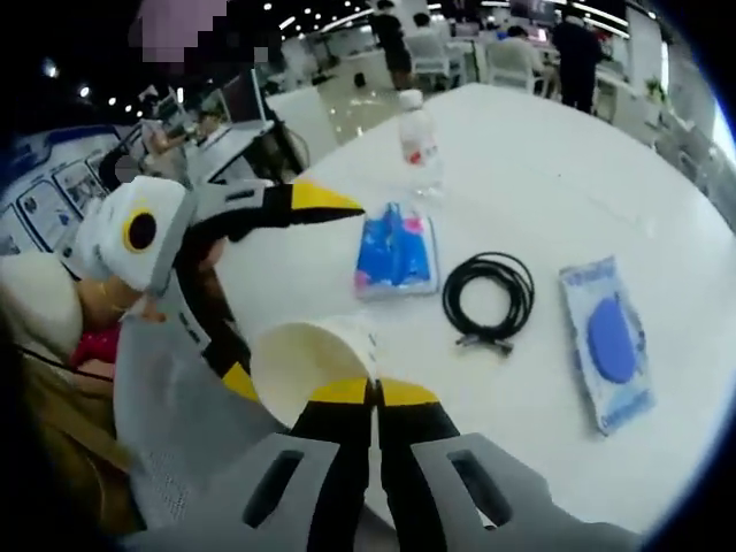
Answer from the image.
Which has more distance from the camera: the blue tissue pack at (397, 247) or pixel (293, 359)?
the blue tissue pack at (397, 247)
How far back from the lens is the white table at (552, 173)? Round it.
I'd say 14 inches.
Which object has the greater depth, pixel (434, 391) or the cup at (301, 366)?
pixel (434, 391)
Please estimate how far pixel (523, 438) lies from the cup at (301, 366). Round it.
That's roughly 9 inches.
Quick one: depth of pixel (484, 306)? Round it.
It's roughly 10 inches from the lens.
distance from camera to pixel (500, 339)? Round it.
9 inches, roughly.
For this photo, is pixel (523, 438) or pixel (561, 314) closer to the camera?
Should be pixel (523, 438).
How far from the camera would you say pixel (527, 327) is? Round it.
9 inches or so.
